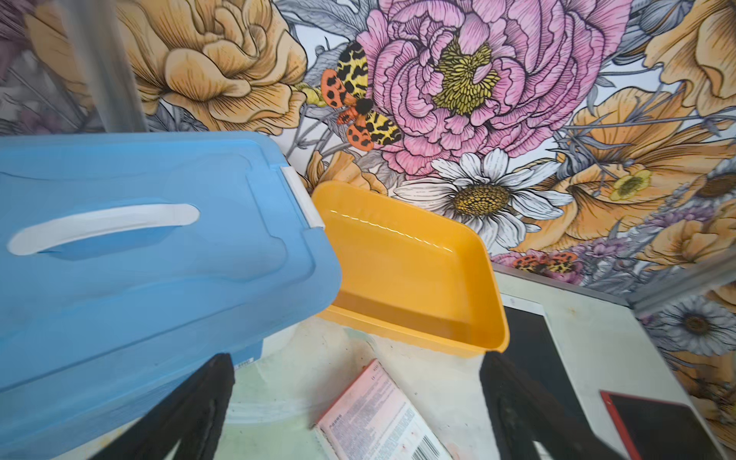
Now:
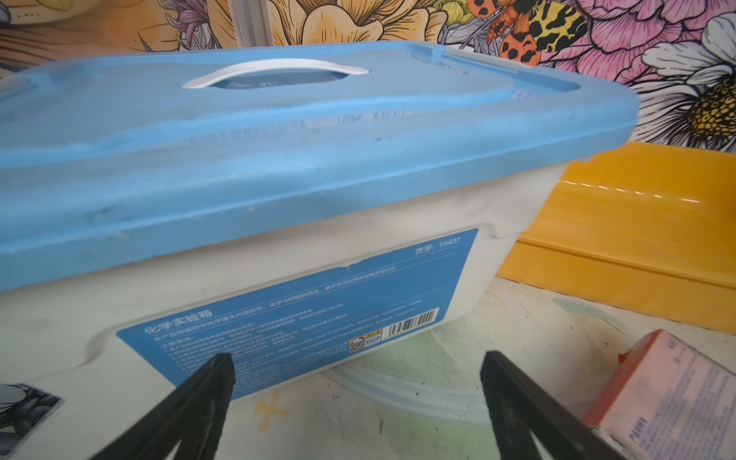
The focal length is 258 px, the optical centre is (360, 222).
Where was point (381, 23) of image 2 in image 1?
[248, 83]
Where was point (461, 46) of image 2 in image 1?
[317, 122]
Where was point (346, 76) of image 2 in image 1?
[176, 229]
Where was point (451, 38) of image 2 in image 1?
[310, 114]
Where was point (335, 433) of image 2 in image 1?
hidden
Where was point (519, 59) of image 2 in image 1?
[358, 143]
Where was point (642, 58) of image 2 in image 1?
[431, 163]
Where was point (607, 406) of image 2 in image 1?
[329, 408]
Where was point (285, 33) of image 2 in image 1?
[144, 57]
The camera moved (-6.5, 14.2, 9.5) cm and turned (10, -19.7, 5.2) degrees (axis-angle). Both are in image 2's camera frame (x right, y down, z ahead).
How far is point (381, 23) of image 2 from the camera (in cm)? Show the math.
Match in image 1: (248, 83)
Lens distortion: small, but non-square pixels can throw off triangulation
Depth by eye ≈ 35.0 cm
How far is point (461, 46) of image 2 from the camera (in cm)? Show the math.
Match in image 1: (317, 122)
Lens distortion: small, but non-square pixels can throw off triangulation
Depth by eye ≈ 34.4 cm
